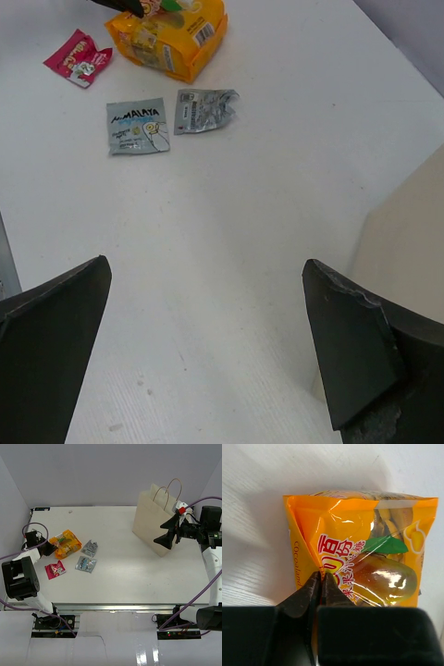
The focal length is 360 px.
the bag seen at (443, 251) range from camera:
25.4 cm.
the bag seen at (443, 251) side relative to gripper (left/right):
Right.
